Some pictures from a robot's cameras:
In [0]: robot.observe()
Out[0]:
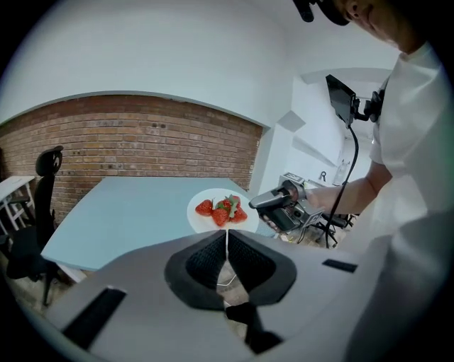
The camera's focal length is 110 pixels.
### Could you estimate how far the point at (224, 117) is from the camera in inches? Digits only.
38.4

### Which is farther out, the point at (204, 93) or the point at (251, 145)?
point at (251, 145)

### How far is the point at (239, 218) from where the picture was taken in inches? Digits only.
8.0

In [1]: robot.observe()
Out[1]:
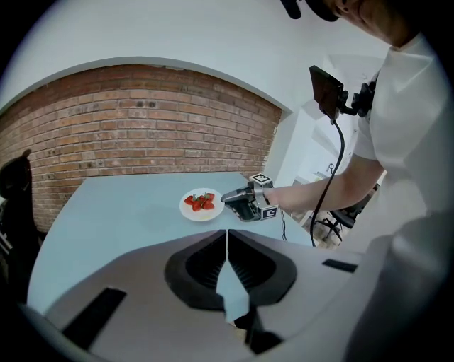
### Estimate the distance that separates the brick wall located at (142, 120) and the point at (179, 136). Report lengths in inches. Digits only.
9.9

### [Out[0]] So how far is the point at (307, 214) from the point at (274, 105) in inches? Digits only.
51.8

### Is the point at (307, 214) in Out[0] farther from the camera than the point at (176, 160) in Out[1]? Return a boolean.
False

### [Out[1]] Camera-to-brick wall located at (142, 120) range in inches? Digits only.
19.0

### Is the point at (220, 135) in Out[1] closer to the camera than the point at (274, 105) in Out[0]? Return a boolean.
True

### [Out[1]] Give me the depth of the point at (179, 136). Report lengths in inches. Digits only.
25.0

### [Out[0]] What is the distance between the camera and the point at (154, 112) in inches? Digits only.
27.0

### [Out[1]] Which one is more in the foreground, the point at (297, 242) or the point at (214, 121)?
point at (297, 242)

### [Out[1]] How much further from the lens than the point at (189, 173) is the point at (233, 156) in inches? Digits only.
4.9

